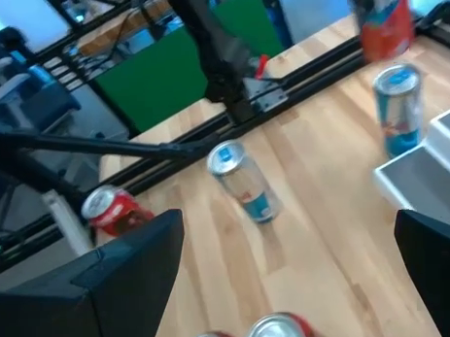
Scanning the photo from top to bottom, which of the lowest dark-topped can seen at [281, 331] or the red can seen at [115, 214] would you reach last?
the lowest dark-topped can

Relative to the red can seen at [115, 214], is a rightward gripper move in the camera view a move toward or away from it?
away from

If a grayscale depth render shows close things white and distant things black, which would be blacker, the red can seen at [115, 214] or the lowest dark-topped can seen at [281, 331]?
the red can

For 'the gripper does not have the orange aluminium can seen at [393, 33] on its ___ side' to be inaccurate in the camera view, which word goes in the blank, right or left?
right

To line the lowest dark-topped can seen at [281, 331] up horizontally with the red can seen at [115, 214] in the image, which way should it not slide, left or right?
right

Suppose a tracker confused the two and placed the orange aluminium can seen at [393, 33] at the lowest dark-topped can seen at [281, 331]'s location. In the image, is its error toward the left or right?
left

